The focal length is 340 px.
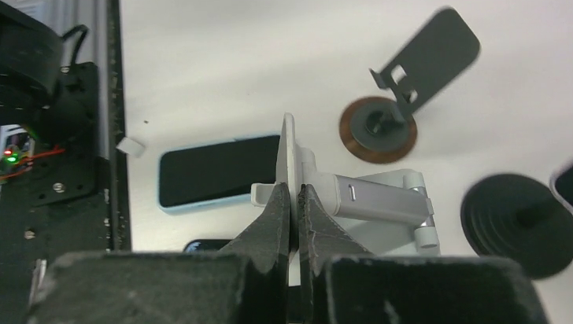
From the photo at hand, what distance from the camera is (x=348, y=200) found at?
0.532ft

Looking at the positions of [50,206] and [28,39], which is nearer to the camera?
[28,39]

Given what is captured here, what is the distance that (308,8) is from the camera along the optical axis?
1.671 ft

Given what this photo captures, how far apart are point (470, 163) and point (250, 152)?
0.25 meters

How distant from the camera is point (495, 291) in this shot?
0.103ft

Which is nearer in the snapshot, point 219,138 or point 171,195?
point 171,195

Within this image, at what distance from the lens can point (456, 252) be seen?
34.0 cm

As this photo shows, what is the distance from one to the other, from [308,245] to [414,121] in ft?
1.20

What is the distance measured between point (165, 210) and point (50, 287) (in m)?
0.35

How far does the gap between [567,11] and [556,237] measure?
37.9cm

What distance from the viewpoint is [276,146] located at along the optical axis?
0.39 m

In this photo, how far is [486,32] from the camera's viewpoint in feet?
1.56

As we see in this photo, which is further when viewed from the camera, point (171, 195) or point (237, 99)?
point (237, 99)

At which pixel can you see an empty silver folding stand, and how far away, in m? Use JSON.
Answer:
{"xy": [377, 199], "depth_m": 0.173}

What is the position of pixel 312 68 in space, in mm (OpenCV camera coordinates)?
(36, -127, 456)

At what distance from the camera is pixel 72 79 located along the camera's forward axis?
44.1 centimetres

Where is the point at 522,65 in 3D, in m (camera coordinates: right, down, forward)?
(0.323, -0.132, 0.446)

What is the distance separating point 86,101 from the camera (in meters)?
0.43
